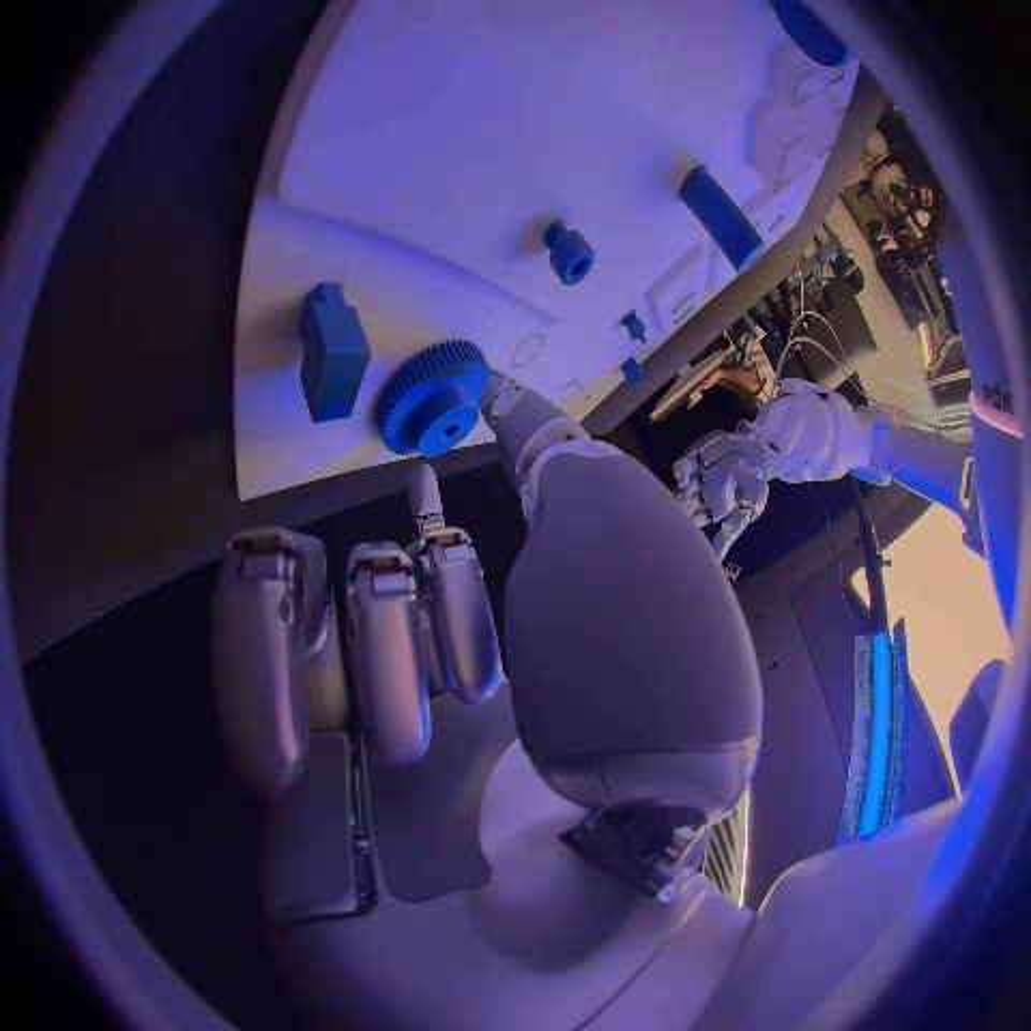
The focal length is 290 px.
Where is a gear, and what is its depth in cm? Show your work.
Position in the image: (437, 398)
Edge pixels: (387, 447), (481, 353)
Span in the image = √((481 - 387)² + (447 - 353)²) = 133 px
Actual span ≈ 5.6 cm
Distance = focal length · actual span / span in the image = 290 · 5.6 / 133 = 12.2 cm
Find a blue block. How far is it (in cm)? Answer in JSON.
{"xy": [331, 346], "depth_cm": 5.6}
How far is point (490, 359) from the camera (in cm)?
15.0
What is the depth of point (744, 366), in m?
1.236
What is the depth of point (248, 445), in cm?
8.9
